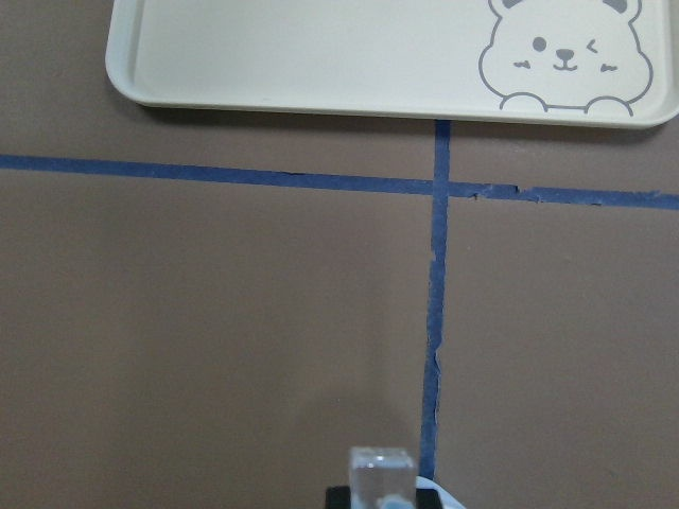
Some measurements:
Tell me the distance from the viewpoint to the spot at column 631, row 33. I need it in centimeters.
The spot at column 631, row 33 sits about 32.6 cm away.
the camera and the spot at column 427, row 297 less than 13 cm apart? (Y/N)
N
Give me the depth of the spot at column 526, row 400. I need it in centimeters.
Around 29.2 cm.
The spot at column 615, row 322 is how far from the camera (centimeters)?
About 29.7 cm from the camera.
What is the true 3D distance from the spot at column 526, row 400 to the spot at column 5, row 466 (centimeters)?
31.8 cm
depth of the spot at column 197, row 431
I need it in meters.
0.296 m, roughly.
